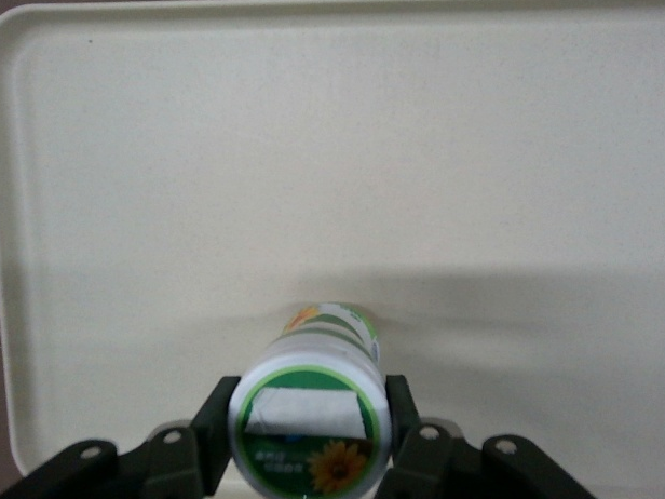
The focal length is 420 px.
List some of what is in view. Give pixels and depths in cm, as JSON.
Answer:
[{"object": "cream tray", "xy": [315, 150], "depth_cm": 21.7}, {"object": "green gum", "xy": [311, 419], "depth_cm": 13.0}]

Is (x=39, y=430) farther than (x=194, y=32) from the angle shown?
Yes

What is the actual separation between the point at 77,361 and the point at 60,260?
59mm

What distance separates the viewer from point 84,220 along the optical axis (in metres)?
0.23

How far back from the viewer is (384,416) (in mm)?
129

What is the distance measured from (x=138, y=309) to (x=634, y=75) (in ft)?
0.94

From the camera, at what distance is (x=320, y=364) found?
0.13m

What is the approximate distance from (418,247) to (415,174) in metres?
0.04

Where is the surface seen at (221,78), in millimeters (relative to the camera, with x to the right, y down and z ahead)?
(-58, -89, 216)

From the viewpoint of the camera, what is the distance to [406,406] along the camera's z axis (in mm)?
121

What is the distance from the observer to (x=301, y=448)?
0.428ft

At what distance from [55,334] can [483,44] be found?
281 millimetres

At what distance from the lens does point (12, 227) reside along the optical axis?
0.23 meters

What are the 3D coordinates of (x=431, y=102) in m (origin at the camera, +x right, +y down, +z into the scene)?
(0.050, -0.075, 0.209)

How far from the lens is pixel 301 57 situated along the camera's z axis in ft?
0.69

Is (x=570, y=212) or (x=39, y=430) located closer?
(x=570, y=212)

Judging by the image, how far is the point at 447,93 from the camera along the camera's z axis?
208 mm
